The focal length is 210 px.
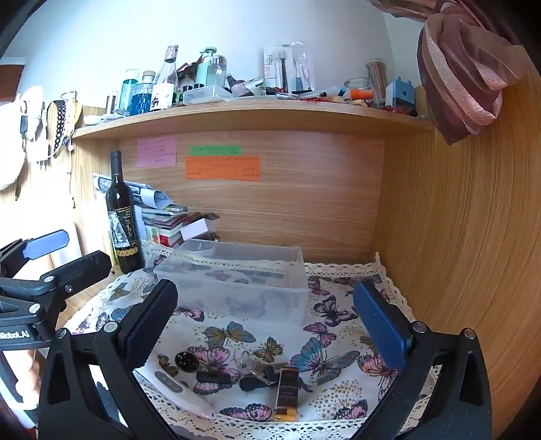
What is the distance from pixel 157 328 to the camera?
2.98 inches

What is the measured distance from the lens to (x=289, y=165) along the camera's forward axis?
49.6 cm

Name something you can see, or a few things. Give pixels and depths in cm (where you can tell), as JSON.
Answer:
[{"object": "clear plastic box", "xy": [237, 278]}, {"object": "butterfly cloth", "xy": [325, 382], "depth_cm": 19.2}, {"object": "wine bottle", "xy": [122, 213], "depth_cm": 38.5}, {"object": "dark round badge", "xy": [186, 360], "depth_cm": 21.3}]

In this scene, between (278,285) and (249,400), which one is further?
(278,285)

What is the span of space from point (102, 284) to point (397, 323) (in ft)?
1.775

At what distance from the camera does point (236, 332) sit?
0.957 feet

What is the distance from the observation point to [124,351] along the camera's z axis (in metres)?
0.051

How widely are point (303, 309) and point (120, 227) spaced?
0.412 metres

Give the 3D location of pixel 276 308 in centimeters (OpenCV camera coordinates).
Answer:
(1.7, 13.2, 31.1)

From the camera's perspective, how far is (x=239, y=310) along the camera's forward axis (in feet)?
1.051

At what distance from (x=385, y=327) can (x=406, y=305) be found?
0.320 m

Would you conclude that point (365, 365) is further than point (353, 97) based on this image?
No

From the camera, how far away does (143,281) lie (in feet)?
1.272

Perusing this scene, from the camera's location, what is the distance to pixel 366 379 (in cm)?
19.0

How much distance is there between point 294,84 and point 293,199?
0.288 m

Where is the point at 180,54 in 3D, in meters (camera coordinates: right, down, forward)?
(-0.258, -0.514, 0.435)

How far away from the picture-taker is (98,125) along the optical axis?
299 millimetres

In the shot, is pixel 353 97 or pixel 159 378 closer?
pixel 159 378
